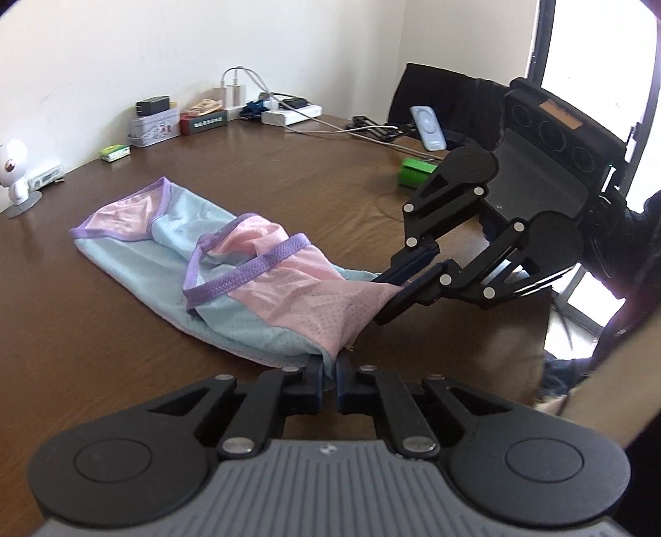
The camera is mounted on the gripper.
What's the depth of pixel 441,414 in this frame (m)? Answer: about 0.075 m
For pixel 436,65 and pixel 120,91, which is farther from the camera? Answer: pixel 436,65
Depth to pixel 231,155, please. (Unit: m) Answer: about 0.455 m
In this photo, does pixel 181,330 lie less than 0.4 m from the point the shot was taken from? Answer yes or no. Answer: yes
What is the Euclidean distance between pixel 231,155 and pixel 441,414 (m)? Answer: about 0.487 m
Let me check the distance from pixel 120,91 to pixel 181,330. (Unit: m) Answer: about 0.596 m
